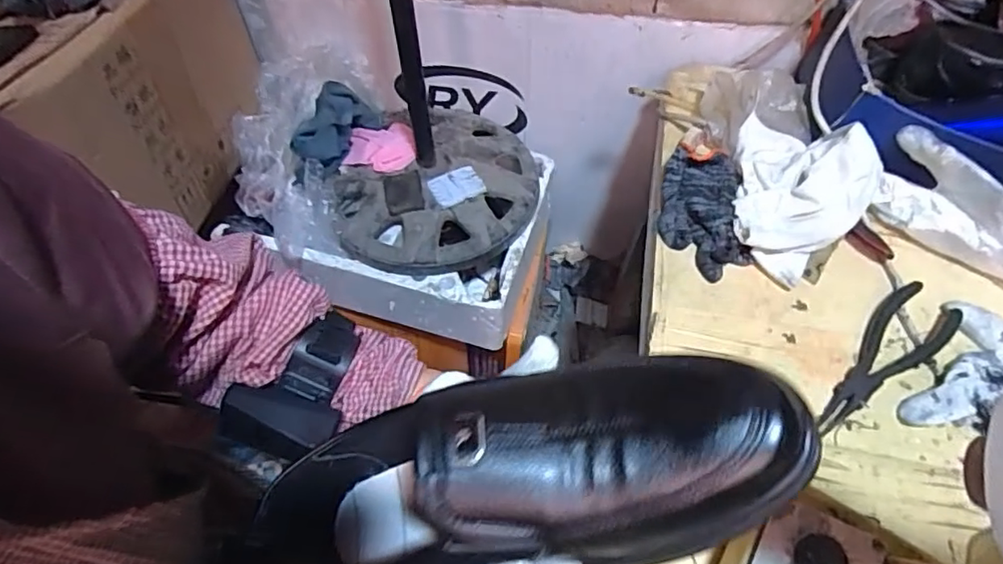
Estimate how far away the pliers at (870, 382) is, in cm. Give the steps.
Edges: (821, 436), (950, 309)
True span parallel to the image plane ≈ 16.3 cm
Span in pixels = √((950 - 821)² + (436 - 309)²) = 181 px
Focal length ≈ 590 px
Depth = focal length · true span / span in pixels = 590 · 16.3 / 181 = 53.1 cm
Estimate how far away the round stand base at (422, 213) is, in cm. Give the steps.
Edges: (332, 189), (539, 189)
True span parallel to the image plane ≈ 27.8 cm
Span in pixels = 539 - 332 = 207 px
Depth = focal length · true span / span in pixels = 590 · 27.8 / 207 = 79.2 cm
